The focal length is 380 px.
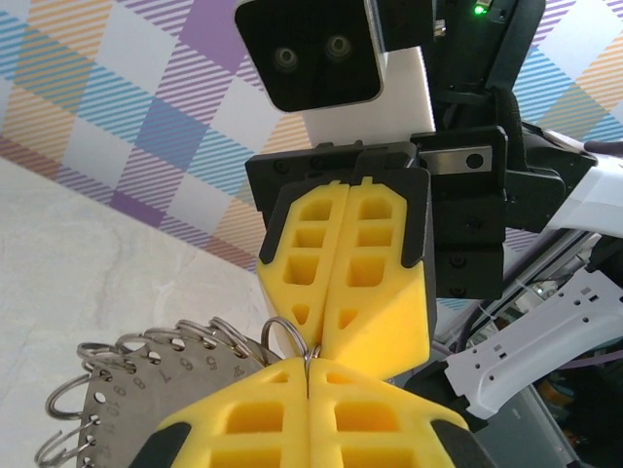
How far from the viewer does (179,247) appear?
0.593 metres

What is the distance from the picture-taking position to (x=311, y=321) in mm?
100

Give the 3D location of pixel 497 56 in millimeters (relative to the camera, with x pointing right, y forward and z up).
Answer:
(95, 187, 89)

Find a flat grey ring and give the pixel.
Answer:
(136, 400)

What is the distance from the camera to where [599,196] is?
25.1 cm

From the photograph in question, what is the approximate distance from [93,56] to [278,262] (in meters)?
0.566

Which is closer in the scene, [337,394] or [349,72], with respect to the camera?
[337,394]

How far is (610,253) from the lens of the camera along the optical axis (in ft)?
1.228

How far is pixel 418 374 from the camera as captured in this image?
47.6 cm

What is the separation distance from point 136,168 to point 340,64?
57.4cm

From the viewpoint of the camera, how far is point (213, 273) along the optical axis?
1.939ft

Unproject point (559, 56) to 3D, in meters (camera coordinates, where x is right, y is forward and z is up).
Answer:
(0.374, 0.558, 0.264)

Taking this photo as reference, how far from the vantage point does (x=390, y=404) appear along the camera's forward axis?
2.75 inches

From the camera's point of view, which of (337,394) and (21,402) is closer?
(337,394)

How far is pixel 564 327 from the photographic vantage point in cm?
39.6

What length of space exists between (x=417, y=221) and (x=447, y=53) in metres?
0.113

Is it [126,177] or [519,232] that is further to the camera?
[519,232]

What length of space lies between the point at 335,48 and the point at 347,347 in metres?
0.090
